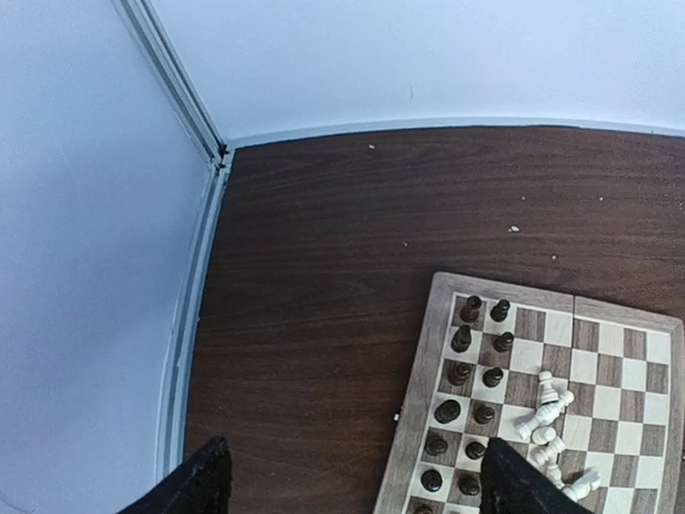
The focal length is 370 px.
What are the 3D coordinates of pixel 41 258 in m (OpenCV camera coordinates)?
(-0.247, -0.001, 0.236)

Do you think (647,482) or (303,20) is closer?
(647,482)

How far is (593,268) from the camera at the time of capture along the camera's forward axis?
346mm

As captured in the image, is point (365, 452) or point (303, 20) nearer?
point (365, 452)

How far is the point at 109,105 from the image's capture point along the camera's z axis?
322 millimetres

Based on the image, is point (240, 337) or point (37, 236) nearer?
point (37, 236)

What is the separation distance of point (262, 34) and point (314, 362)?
38.6cm

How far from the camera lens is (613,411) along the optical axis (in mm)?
251

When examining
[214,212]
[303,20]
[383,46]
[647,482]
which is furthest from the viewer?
[214,212]

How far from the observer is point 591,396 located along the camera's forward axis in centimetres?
26.3

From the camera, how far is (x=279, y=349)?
1.196 feet

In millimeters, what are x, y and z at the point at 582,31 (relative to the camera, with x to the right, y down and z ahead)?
(302, -293, 346)

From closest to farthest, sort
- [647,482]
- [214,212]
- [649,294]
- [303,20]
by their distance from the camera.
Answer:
[647,482]
[649,294]
[303,20]
[214,212]

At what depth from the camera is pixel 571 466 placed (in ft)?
0.780

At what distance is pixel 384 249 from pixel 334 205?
3.44 inches

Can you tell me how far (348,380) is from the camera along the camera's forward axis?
1.109ft

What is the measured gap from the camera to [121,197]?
34.8 centimetres

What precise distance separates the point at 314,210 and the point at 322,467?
0.284 metres

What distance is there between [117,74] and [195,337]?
12.28 inches

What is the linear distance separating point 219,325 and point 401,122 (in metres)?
0.358

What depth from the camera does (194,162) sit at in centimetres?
50.6

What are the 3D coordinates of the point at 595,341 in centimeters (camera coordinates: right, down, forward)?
(23.7, 7.8, 28.7)

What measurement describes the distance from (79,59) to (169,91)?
16.9 cm
